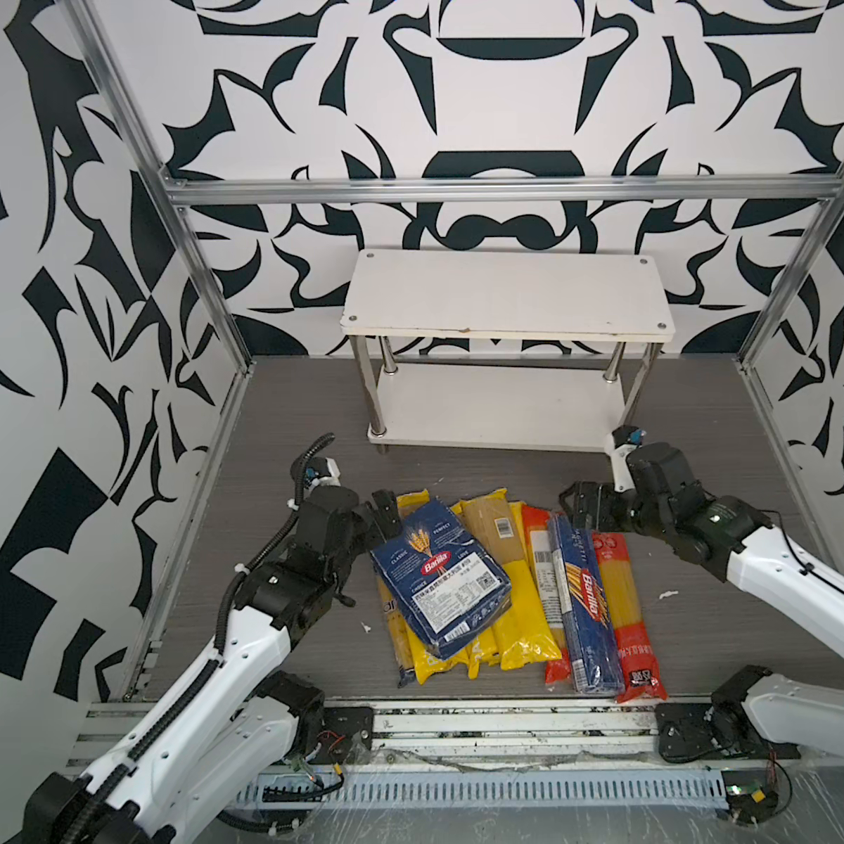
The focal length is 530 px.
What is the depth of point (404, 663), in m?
0.790
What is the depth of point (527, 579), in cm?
84.8
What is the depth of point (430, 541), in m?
0.822
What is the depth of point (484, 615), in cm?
75.2
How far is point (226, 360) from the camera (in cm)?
123.9
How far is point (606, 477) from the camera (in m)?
1.055
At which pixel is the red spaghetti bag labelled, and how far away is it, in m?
(543, 527), 0.918 m
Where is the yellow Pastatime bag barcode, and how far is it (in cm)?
(527, 636), 77.8 cm
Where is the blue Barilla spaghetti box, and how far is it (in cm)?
(589, 615), 80.4 cm
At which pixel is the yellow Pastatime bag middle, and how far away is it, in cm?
(487, 648), 79.0 cm
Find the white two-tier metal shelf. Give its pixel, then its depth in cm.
(532, 351), 126.9 cm
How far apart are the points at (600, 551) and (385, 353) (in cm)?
55.4
